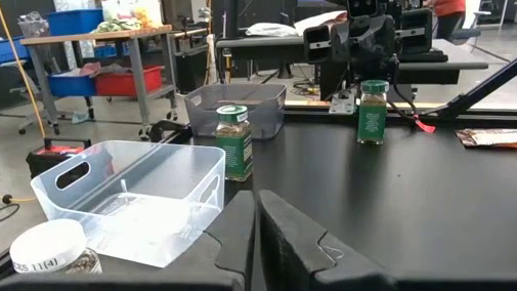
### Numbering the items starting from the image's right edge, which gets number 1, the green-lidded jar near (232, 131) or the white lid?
The green-lidded jar

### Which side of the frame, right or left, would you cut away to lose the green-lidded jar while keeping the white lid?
Right

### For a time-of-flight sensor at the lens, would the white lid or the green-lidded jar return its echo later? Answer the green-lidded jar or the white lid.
The green-lidded jar

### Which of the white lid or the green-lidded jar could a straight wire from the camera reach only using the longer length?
The green-lidded jar

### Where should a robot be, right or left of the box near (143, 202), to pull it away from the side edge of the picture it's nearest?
Right

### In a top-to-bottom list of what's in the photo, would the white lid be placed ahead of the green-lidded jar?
No

